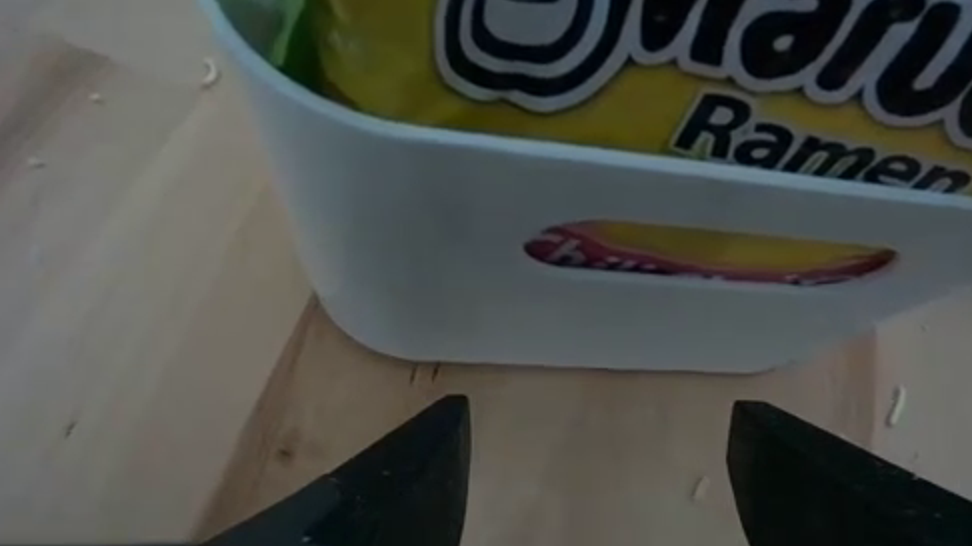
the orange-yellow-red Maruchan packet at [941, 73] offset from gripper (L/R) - right 29 millimetres
